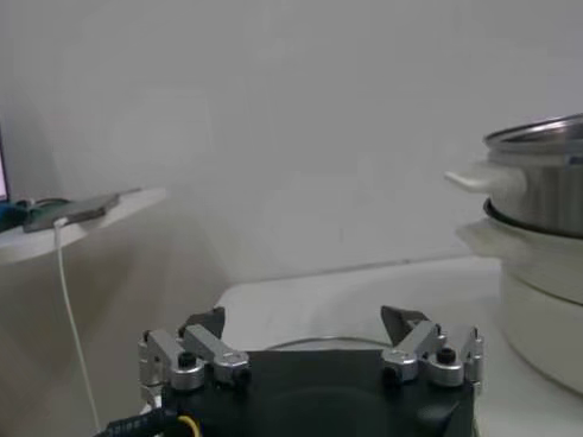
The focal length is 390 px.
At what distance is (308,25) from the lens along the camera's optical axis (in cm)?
64.1

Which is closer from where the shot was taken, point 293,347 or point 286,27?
point 293,347

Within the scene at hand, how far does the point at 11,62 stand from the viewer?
72.8 cm

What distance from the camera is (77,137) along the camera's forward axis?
2.429 feet

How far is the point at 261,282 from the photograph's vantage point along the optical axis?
72.5cm

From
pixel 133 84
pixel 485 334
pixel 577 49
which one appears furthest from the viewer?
pixel 133 84

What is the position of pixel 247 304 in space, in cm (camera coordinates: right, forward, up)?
(-7.3, 63.9, -14.1)

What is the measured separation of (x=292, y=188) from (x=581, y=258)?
468 mm

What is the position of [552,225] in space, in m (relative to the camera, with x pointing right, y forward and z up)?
(0.211, 0.317, -0.005)

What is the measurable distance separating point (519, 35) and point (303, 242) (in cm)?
47.7

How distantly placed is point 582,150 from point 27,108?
2.860 ft

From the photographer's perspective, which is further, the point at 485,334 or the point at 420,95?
the point at 420,95

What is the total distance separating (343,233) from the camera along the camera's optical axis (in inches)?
27.97

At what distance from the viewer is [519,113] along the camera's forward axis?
0.626 m

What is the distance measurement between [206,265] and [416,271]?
1.279ft

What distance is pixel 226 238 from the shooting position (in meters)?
0.742

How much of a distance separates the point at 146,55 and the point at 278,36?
9.44 inches

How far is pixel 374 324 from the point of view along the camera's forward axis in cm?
51.2

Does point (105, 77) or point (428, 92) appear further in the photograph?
point (105, 77)

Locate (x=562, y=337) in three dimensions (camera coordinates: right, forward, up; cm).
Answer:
(22.7, 32.8, -10.0)

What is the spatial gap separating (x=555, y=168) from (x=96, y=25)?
2.431 feet

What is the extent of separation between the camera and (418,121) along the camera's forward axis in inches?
25.66

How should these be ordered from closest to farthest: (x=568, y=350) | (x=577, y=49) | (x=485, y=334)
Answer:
(x=568, y=350), (x=485, y=334), (x=577, y=49)
